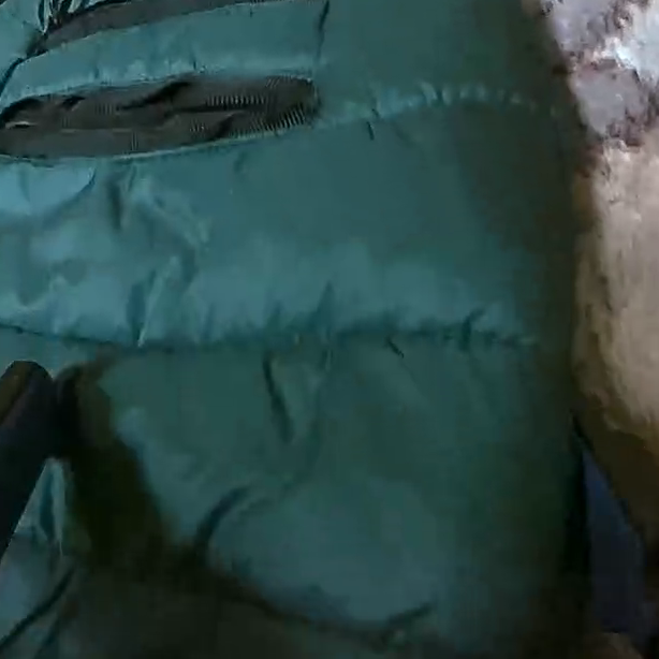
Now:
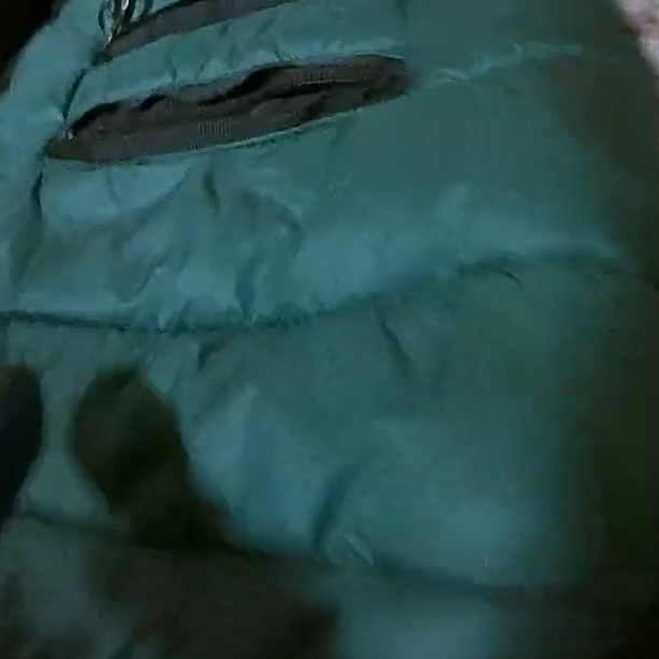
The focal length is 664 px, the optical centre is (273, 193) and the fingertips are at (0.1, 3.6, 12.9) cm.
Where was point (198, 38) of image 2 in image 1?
[125, 38]
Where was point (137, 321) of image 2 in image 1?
[34, 326]
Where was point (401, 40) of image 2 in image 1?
[316, 62]
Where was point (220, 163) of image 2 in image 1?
[123, 175]
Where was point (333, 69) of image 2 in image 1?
[244, 88]
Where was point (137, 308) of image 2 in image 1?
[35, 313]
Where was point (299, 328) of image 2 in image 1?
[185, 358]
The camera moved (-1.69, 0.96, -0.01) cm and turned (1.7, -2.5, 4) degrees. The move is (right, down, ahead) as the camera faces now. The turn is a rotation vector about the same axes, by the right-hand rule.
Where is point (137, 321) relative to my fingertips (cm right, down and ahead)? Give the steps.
Match in image 1: (34, 326)
Lens distortion: too large to triangulate
Estimated depth ≈ 14.0 cm
Right of the camera = (x - centre x) · depth / focal length = (137 - 273) · 14.0 / 664 = -2.9 cm
Down from the camera = (y - centre y) · depth / focal length = (321 - 193) · 14.0 / 664 = 2.7 cm
Offset = (right, down, depth) - fingertips = (-2.9, 2.7, 14.0) - (0.1, 3.6, 12.9) = (-3.0, -0.9, 1.1) cm
Is that point where the fingertips would close? maybe
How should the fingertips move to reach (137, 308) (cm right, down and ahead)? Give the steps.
Match in image 1: (35, 313)
Lens distortion: too large to triangulate
Estimated depth ≈ 14.0 cm
Right of the camera = (x - centre x) · depth / focal length = (137 - 273) · 14.0 / 664 = -2.9 cm
Down from the camera = (y - centre y) · depth / focal length = (308 - 193) · 14.0 / 664 = 2.4 cm
Offset = (right, down, depth) - fingertips = (-2.9, 2.4, 14.0) - (0.1, 3.6, 12.9) = (-3.0, -1.2, 1.1) cm
Is that point where the fingertips would close? maybe
